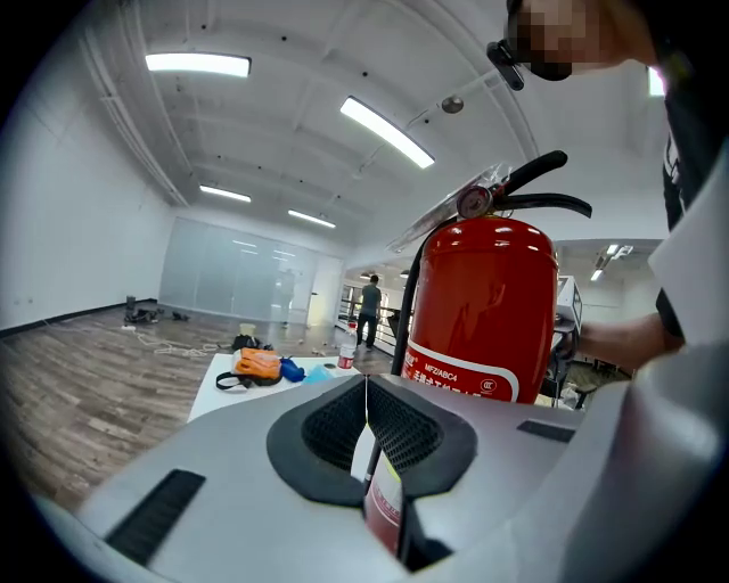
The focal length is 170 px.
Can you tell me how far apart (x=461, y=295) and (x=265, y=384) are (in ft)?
2.01

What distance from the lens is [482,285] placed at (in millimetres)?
102

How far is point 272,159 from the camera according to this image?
280.8 cm

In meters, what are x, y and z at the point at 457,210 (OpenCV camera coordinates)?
(0.092, -0.082, 0.153)

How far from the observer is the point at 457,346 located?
10.6 centimetres

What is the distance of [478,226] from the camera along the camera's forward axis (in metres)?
0.11

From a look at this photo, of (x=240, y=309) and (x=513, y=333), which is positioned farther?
(x=240, y=309)

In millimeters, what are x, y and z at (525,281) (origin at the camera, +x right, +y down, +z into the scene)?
(104, -6, 89)

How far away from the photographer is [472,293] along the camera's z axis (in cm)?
10.6

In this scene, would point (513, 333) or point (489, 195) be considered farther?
point (489, 195)

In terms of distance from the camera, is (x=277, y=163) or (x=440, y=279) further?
(x=277, y=163)

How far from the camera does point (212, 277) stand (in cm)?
336.1

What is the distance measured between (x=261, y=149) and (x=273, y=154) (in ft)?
0.90

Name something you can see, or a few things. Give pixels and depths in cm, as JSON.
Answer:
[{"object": "extinguisher", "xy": [484, 302], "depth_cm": 10.0}]

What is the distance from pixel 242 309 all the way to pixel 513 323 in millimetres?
4922

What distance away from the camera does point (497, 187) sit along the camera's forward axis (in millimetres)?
129

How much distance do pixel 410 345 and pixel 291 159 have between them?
4136 millimetres

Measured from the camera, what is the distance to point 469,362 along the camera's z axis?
9.8cm
